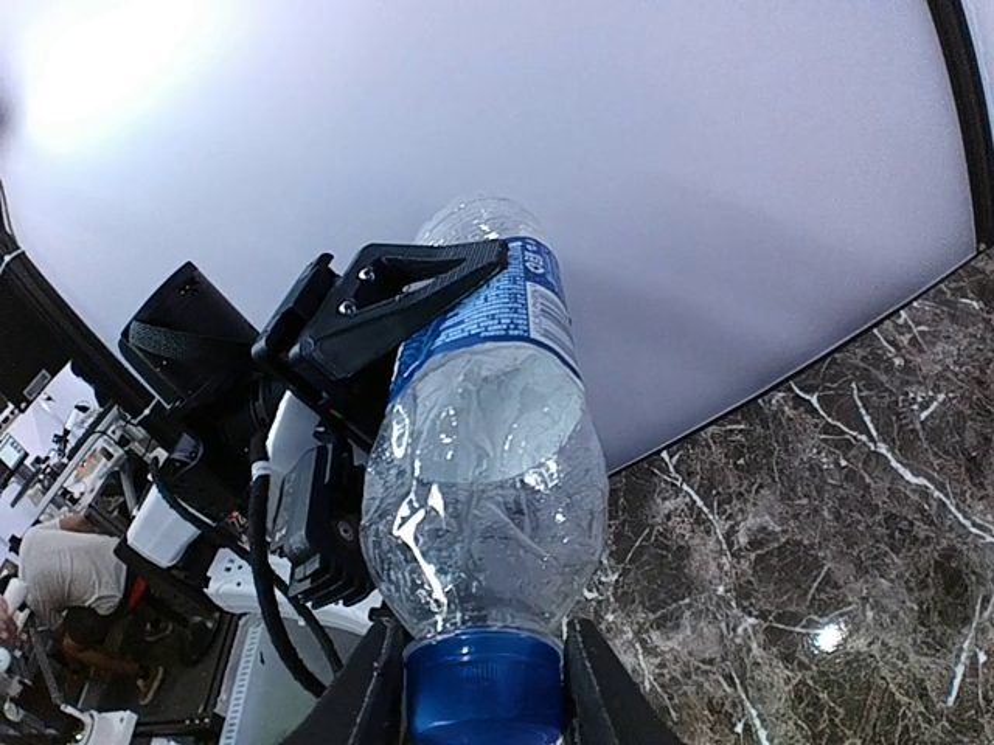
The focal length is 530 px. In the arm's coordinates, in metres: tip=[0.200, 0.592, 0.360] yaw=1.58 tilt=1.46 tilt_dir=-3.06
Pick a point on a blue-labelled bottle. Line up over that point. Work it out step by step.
Blue-labelled bottle: at (485, 505)
Going straight down, the gripper lands at: (484, 643)
Offset right in the picture ≈ 0.006 m
Offset up in the picture ≈ 0.028 m
Picture right, in the arm's axes = (cos(yaw), sin(yaw)) = (cos(1.58), sin(1.58)) = (-0.009, 1.000)
Picture up, in the arm's axes = (-sin(yaw), cos(yaw)) = (-1.000, -0.009)
Move = offset right × picture right + offset up × picture up = 0.006 × (-0.009, 1.000) + 0.028 × (-1.000, -0.009) = (-0.028, 0.006) m
Target = tip + move = (0.200, 0.592) + (-0.028, 0.006) = (0.172, 0.598) m
Distance to move = √((-0.028)² + 0.006²) = 0.029 m
Lined up to begin with (within 0.02 m)? 0.029 ≥ 0.02, so no
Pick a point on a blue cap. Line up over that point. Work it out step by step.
Blue cap: at (485, 686)
Going straight down, the gripper lands at: (484, 643)
Offset right in the picture ≈ 0.003 m
Offset up in the picture ≈ -0.012 m
Picture right, in the arm's axes = (cos(yaw), sin(yaw)) = (cos(1.58), sin(1.58)) = (-0.009, 1.000)
Picture up, in the arm's axes = (-sin(yaw), cos(yaw)) = (-1.000, -0.009)
Move = offset right × picture right + offset up × picture up = 0.003 × (-0.009, 1.000) + (-0.012) × (-1.000, -0.009) = (0.012, 0.003) m
Target = tip + move = (0.200, 0.592) + (0.012, 0.003) = (0.212, 0.595) m
Distance to move = √(0.012² + 0.003²) = 0.012 m
Lined up to begin with (within 0.02 m)? 0.012 < 0.02, so yes
